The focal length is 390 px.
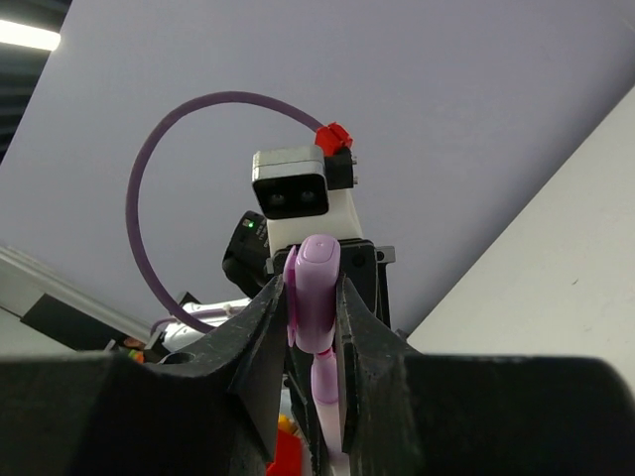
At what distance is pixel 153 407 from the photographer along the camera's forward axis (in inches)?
1.62

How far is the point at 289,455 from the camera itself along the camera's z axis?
2.936 feet

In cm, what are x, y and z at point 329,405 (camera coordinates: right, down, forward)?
(0.2, 6.8, 15.6)

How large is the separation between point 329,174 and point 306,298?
108mm

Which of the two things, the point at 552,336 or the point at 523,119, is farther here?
the point at 523,119

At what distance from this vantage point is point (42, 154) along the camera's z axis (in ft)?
2.322

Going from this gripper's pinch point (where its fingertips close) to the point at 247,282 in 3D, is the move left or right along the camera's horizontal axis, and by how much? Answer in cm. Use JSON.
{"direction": "left", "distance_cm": 6.0}

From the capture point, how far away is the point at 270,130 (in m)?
0.706

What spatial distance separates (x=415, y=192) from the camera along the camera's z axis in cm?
76.4

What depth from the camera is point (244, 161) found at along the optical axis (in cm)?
72.4

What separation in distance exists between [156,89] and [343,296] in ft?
2.274

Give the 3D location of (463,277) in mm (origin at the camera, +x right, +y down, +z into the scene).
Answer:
(278, 83, 784)

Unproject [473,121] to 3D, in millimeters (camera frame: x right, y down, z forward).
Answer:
(275, -212, 721)

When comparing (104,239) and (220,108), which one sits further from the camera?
(104,239)

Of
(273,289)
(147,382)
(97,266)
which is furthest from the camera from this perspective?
(97,266)

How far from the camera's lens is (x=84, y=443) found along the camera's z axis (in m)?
0.030

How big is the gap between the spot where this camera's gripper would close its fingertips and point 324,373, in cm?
3.6

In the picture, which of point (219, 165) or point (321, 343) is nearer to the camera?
point (321, 343)

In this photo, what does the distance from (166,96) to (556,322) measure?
2.354 ft

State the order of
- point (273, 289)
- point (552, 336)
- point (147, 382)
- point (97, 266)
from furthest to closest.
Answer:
point (97, 266)
point (552, 336)
point (273, 289)
point (147, 382)

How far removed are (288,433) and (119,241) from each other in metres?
0.591

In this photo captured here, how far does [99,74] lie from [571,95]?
846 mm

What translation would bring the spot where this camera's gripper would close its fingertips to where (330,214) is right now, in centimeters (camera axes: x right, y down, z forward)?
(0.9, -3.2, 9.4)

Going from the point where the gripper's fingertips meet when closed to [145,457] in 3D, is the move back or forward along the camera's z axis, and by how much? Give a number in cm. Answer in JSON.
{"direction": "back", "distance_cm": 10.9}

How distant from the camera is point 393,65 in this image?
0.683 meters

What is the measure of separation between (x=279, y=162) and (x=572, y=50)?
2.363ft

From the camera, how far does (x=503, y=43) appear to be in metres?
0.678
